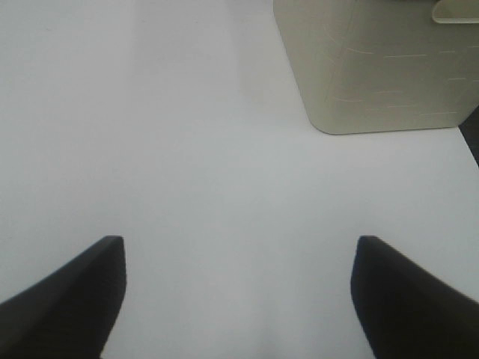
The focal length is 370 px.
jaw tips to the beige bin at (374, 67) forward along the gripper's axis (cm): 27.2
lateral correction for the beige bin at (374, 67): right
